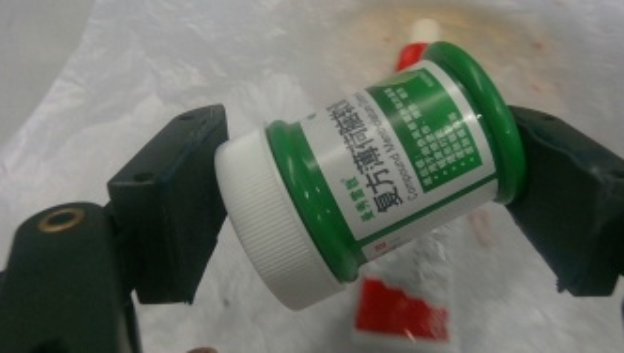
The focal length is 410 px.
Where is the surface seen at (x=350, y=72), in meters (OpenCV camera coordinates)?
(0.017, -0.046, 0.179)

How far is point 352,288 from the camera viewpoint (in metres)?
0.137

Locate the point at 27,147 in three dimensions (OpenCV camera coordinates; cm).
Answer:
(-11.1, -1.2, 16.7)

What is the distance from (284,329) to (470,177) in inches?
3.43

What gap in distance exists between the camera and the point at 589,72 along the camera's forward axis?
6.90 inches

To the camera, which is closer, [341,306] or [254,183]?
[254,183]

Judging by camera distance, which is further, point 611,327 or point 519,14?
point 519,14

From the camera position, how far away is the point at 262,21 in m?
0.195

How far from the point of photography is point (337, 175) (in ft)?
0.223

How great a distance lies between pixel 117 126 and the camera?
0.170m

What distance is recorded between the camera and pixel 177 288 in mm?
71

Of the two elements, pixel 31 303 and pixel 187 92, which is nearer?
pixel 31 303

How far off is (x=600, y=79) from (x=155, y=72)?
200 millimetres

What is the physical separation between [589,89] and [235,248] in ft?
0.541

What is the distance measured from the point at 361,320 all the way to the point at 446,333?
0.027 meters

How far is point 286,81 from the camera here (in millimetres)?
177

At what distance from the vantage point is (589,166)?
6.2 centimetres

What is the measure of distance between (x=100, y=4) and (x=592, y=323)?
0.807 feet

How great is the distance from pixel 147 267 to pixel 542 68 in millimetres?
182

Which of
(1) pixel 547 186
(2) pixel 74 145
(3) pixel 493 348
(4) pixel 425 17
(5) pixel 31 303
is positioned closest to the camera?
(5) pixel 31 303

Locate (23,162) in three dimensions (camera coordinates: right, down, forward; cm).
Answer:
(-11.0, -0.6, 16.4)

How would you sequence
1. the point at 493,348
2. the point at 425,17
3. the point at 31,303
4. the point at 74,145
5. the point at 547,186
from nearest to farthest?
the point at 31,303, the point at 547,186, the point at 493,348, the point at 74,145, the point at 425,17

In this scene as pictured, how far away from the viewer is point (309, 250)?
7.0 centimetres
